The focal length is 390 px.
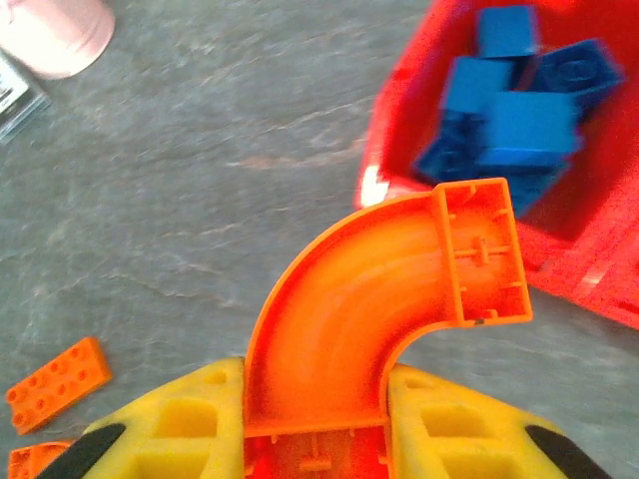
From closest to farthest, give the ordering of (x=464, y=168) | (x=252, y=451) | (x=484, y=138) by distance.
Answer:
(x=252, y=451)
(x=484, y=138)
(x=464, y=168)

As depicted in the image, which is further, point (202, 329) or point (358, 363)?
point (202, 329)

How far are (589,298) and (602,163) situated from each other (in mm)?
70

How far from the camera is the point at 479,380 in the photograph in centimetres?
21.4

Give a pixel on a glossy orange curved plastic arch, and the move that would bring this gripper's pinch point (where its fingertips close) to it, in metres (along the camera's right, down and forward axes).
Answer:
(349, 299), offset (0.005, -0.021, -0.009)

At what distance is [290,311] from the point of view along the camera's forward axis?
0.085 meters

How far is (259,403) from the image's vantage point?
0.071 m

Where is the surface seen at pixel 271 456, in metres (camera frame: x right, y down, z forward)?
(-0.011, 0.045, 0.079)

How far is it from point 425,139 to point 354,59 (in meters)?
0.097

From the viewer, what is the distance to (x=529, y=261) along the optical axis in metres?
0.194

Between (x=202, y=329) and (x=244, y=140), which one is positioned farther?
(x=244, y=140)

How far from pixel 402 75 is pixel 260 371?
6.50 inches

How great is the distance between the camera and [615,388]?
20.1cm

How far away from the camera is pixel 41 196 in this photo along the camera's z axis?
0.313 meters

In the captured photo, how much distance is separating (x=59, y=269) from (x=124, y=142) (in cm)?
11.0

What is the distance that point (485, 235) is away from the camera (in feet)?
0.281

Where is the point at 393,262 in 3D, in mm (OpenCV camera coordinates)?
(15, 6, 85)

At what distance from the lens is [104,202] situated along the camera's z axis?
0.299 meters
